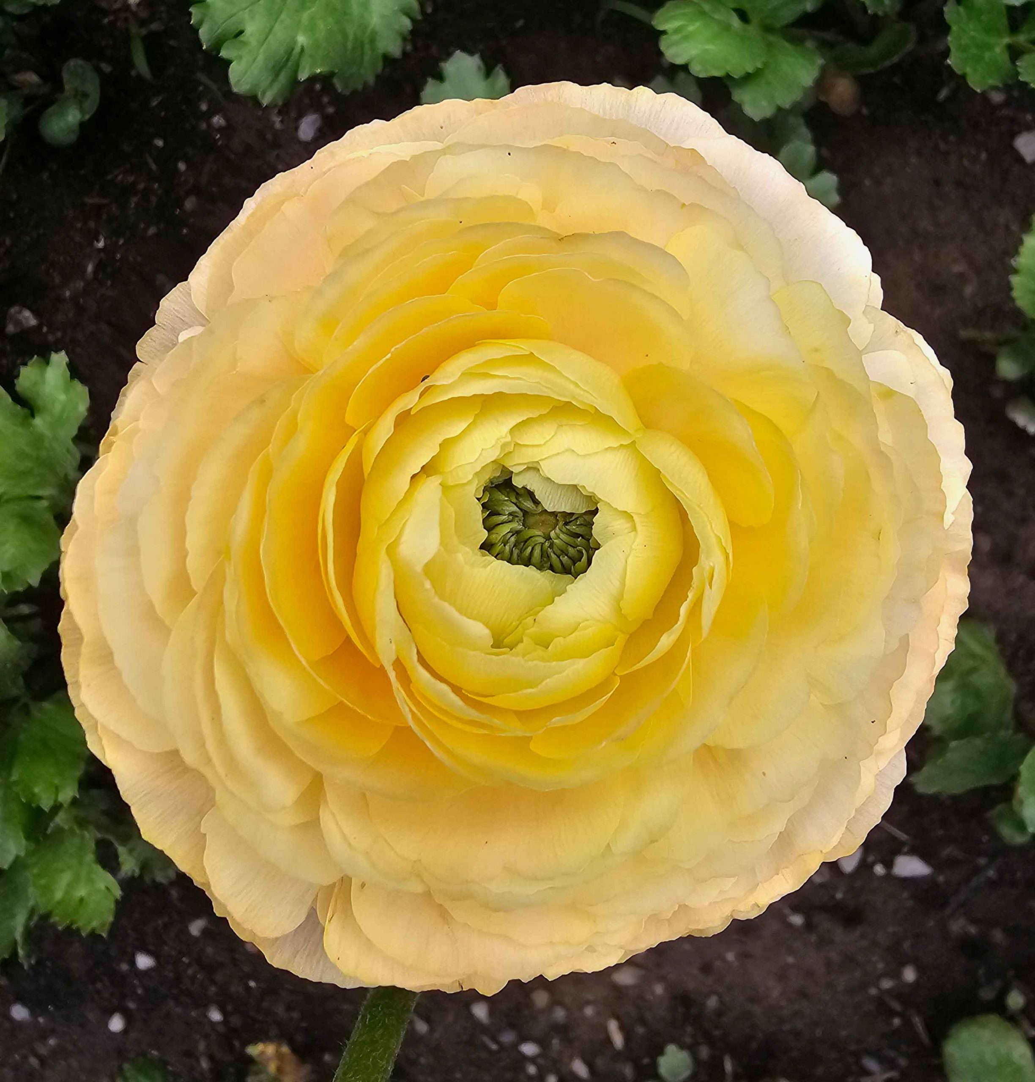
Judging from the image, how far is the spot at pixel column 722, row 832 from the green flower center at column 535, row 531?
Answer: ~3.9 cm
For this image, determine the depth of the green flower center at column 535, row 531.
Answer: ~18.6 cm
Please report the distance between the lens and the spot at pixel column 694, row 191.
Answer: ~18.2 cm
